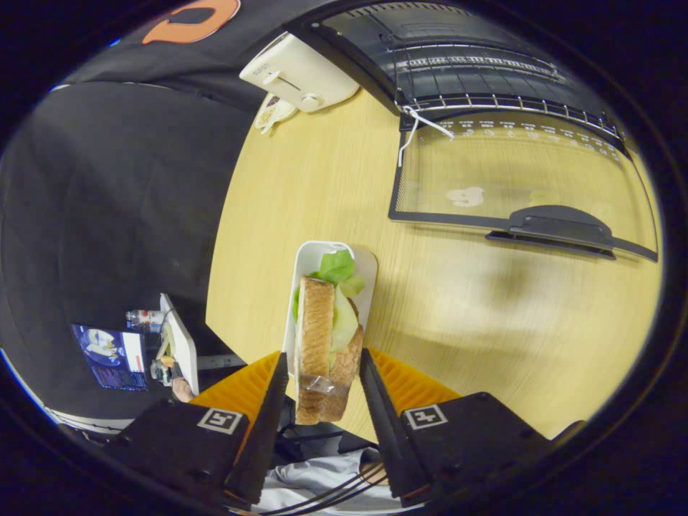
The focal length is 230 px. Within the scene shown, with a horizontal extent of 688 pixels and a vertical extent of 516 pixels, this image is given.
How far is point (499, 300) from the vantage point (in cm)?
14.8

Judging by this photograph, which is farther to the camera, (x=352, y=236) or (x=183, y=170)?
(x=183, y=170)

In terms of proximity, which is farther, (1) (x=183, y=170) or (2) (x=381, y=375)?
(1) (x=183, y=170)

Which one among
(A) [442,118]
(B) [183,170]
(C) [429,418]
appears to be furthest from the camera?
(B) [183,170]

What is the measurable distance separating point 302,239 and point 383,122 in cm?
20.7

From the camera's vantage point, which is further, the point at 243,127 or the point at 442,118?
the point at 243,127

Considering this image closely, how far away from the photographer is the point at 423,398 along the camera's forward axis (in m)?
0.083

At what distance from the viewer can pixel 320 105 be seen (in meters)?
0.279

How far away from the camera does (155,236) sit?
57.8 centimetres

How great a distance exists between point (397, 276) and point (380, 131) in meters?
0.200

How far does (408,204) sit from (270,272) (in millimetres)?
223

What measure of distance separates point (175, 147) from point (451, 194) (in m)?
0.787

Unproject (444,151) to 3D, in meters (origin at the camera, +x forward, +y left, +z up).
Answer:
(0.189, -0.102, 0.120)

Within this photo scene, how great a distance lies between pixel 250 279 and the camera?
0.361 metres

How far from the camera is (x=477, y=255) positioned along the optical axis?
0.165m

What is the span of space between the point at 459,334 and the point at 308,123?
414mm

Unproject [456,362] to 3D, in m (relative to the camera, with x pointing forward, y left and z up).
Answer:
(0.157, -0.097, -0.098)

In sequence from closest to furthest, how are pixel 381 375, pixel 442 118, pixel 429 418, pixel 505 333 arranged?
pixel 429 418
pixel 381 375
pixel 505 333
pixel 442 118

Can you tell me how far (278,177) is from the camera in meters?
0.359

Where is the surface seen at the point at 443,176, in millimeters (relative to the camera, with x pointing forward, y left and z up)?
(189, -95, 87)

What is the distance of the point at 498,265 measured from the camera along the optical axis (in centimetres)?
15.3

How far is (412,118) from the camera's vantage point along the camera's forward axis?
194mm

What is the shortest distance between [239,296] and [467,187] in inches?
15.48
